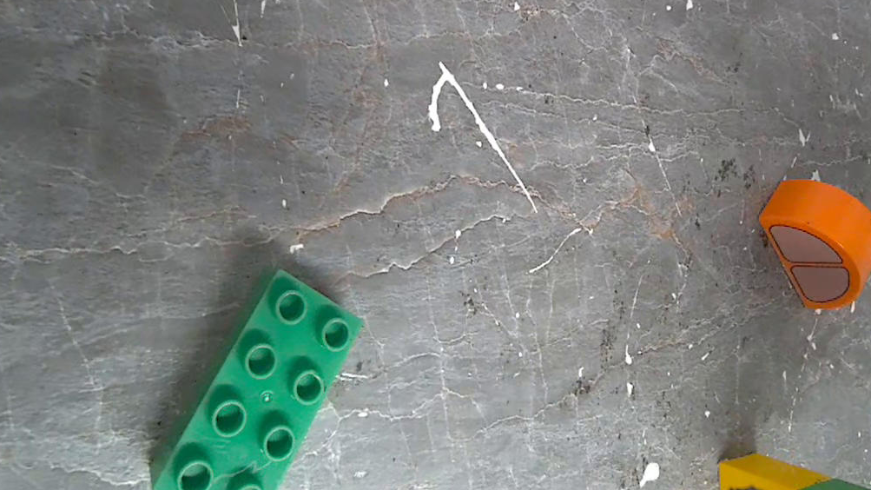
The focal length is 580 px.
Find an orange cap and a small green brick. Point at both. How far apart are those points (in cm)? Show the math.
Orange cap: pixel (820, 224), depth ≈ 29.7 cm
Small green brick: pixel (223, 467), depth ≈ 16.2 cm
Offset across the image ≈ 26.0 cm
Depth offset = 29.7 − 16.2 = 13.5 cm
Total distance = √(offset across the image² + depth offset²) = √(26.0² + 13.5²) = 29.3 cm
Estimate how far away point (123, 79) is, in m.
0.173
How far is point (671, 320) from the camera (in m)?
0.280
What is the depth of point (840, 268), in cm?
30.0
